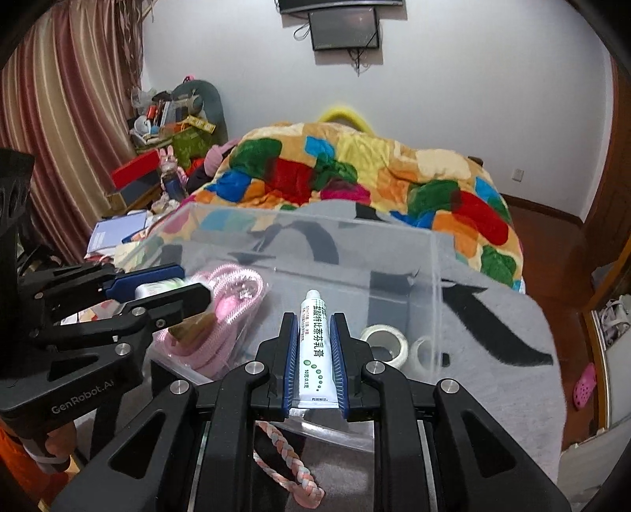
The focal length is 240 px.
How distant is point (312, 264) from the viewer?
0.250 metres

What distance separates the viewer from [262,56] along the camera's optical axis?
1170mm

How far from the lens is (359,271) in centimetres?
23.4

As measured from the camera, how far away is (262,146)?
0.638m

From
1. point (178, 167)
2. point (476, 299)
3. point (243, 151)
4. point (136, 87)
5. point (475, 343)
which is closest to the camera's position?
point (475, 343)

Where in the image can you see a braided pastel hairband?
(292, 468)

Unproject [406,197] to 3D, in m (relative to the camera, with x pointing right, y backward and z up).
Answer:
(0.268, -0.630, 0.181)

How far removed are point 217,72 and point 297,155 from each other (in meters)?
1.405

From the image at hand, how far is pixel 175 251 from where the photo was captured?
0.239 meters

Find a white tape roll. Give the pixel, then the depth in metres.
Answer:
(385,343), 0.167 metres

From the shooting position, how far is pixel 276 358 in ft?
0.288

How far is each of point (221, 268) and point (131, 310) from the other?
136 millimetres

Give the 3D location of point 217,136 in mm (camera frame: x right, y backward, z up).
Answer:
(-691, -1553, 932)

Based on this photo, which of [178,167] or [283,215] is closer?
[283,215]

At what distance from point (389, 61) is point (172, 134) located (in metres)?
1.458

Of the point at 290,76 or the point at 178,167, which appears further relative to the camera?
the point at 290,76

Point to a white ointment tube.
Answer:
(314, 345)

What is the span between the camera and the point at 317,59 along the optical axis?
1.131 meters

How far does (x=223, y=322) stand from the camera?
18.5 centimetres

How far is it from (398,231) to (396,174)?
0.561 metres
